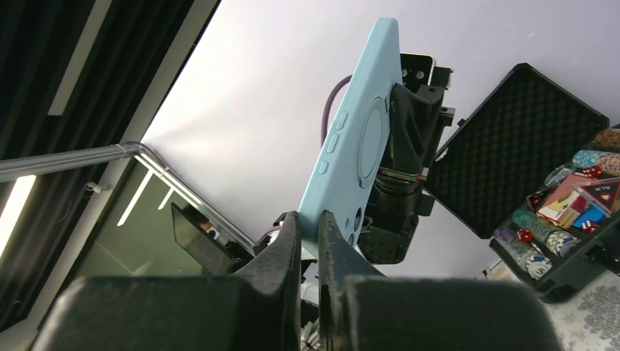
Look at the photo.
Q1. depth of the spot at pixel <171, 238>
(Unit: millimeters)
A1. 2923mm

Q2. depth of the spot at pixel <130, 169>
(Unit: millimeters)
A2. 2855mm

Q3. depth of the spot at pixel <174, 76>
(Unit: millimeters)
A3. 2485mm

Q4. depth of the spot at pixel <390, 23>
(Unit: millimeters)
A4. 187mm

